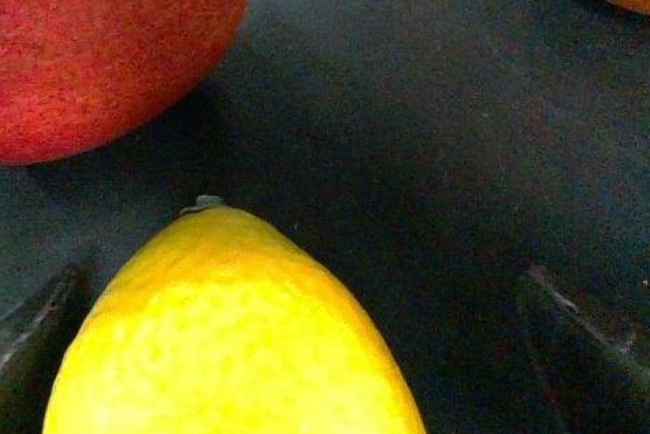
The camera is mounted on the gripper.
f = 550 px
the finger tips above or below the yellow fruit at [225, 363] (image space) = Above.
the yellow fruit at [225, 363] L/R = Left.
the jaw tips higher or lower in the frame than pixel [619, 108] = Lower.
